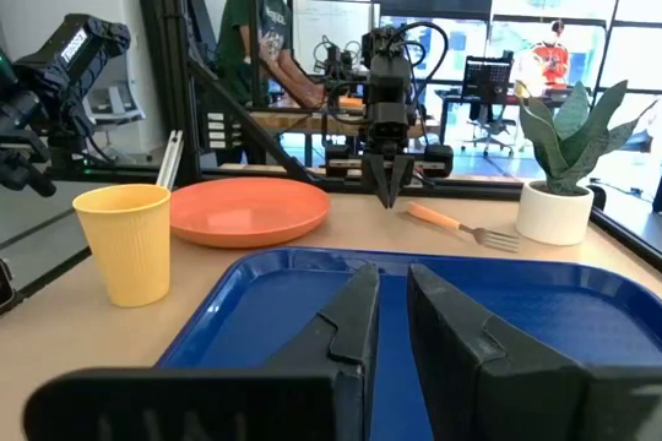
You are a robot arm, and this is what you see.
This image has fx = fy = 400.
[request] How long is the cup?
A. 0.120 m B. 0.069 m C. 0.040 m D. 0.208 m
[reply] A
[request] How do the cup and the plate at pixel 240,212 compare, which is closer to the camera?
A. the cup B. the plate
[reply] A
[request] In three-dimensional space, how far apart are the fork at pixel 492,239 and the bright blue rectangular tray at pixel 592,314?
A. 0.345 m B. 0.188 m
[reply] B
